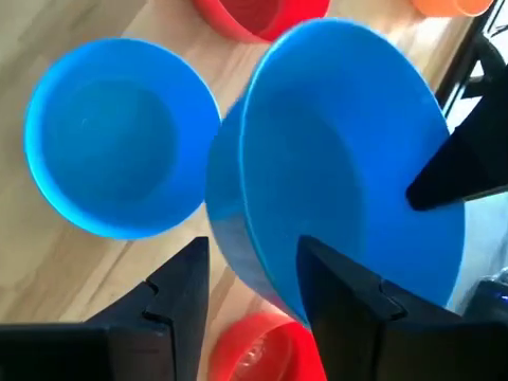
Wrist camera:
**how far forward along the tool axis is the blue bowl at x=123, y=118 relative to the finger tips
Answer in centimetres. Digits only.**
15.1

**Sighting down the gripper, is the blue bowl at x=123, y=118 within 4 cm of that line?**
No

